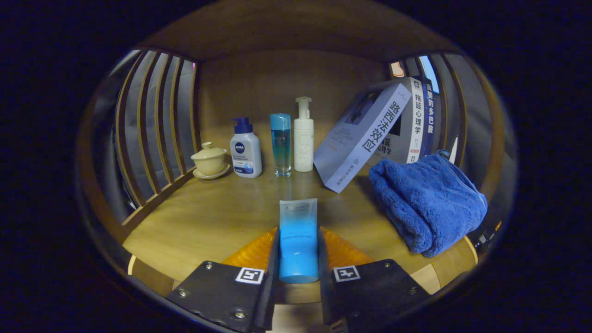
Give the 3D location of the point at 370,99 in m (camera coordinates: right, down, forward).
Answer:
(0.144, -0.172, 0.249)

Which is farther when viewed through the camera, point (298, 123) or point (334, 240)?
point (298, 123)

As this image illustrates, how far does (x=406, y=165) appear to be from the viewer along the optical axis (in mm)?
186

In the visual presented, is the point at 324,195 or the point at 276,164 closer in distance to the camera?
the point at 324,195

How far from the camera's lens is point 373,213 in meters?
0.188

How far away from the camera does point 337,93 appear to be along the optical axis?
0.326 meters

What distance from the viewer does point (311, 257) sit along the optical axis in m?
0.097

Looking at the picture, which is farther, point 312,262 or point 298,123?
point 298,123

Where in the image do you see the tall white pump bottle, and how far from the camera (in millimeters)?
(303, 136), 307 millimeters

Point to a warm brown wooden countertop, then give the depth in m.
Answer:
(208, 218), 0.174 m

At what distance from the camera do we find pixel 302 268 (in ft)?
0.285

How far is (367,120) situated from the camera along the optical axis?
217mm

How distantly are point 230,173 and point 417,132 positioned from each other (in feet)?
1.321

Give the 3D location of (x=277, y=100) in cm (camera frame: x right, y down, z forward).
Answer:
(-5.2, -20.1, 32.3)

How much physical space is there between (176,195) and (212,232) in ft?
0.494

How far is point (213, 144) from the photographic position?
33.9cm

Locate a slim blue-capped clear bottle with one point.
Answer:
(280, 144)

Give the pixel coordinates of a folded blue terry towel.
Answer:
(428, 203)

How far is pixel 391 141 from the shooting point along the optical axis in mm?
266

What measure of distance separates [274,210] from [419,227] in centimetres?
18.2

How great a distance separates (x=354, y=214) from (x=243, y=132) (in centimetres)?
25.0
